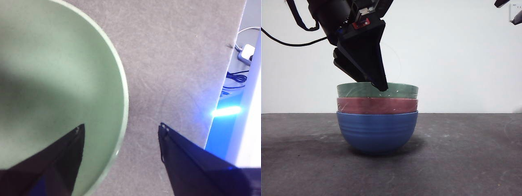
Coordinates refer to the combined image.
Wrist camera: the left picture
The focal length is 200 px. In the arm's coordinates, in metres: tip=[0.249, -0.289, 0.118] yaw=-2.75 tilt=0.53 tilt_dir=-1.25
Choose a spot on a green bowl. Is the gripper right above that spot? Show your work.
Green bowl: pixel (43, 71)
Spot straight below the gripper: (120, 129)
Error right in the image ≈ -0.083 m
Error up in the image ≈ 0.061 m
Image right, in the arm's axes = (cos(yaw), sin(yaw)) = (cos(-2.75), sin(-2.75)) = (-0.924, -0.382)
Image up, in the arm's axes = (-sin(yaw), cos(yaw)) = (0.382, -0.924)
Move = error right · image right + error up · image up = -0.083 · (-0.924, -0.382) + 0.061 · (0.382, -0.924) = (0.100, -0.025) m
New position = tip + move = (0.249, -0.289) + (0.100, -0.025) = (0.349, -0.314) m
Length of the move = √(0.100² + (-0.025)²) = 0.103 m
Lined up (within 0.02 m)? 0.103 ≥ 0.02, so no
